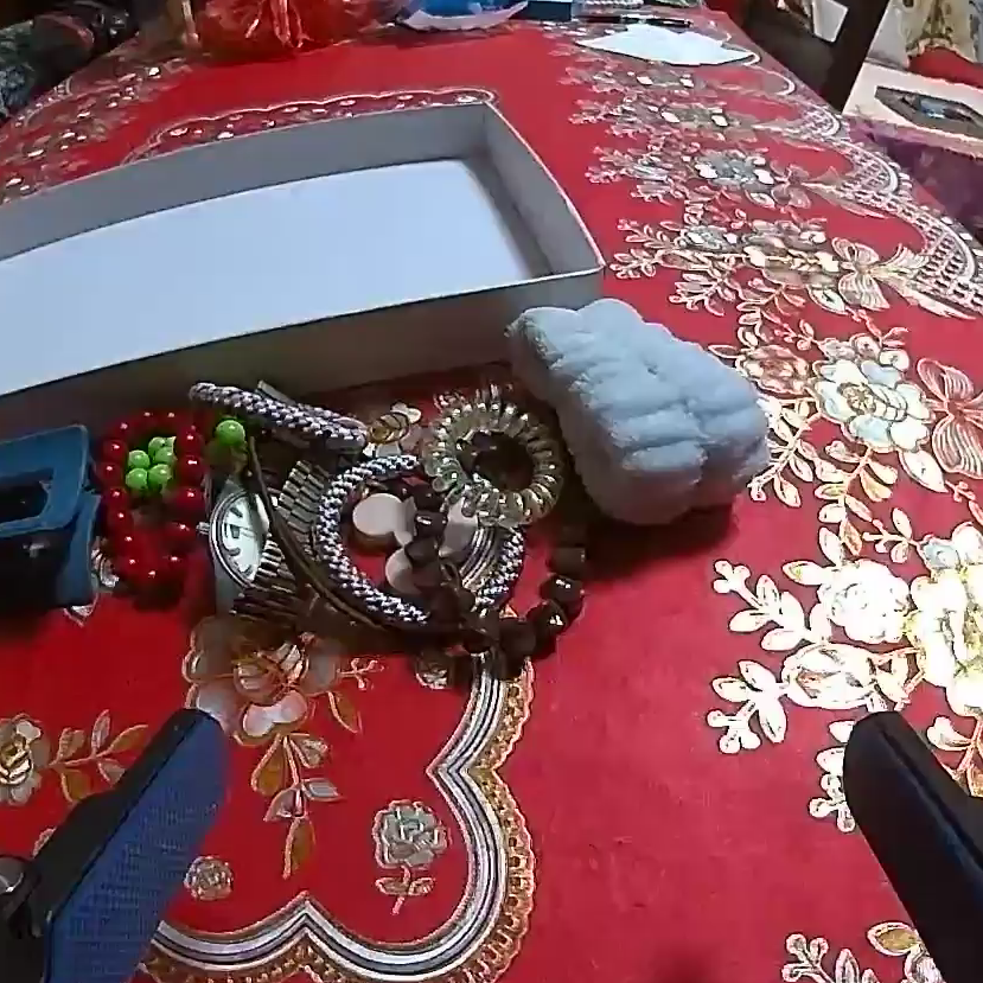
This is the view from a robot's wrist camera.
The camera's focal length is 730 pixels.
1. How should the white box at x=337, y=254 be displaced, using the camera's left/right, up/down and forward/back directions, so that it sits where the fluffy pale blue scrunchie at x=666, y=431 is?
A: 12 cm to the right / 10 cm up / 13 cm back B: 12 cm to the right / 10 cm down / 13 cm back C: 12 cm to the left / 10 cm up / 13 cm back D: 12 cm to the left / 10 cm down / 13 cm back
B
2. Robot gripper fingers open to 2.1 cm: is the fluffy pale blue scrunchie at x=666, y=431 too wide to fit between them?
A: Yes B: No
A
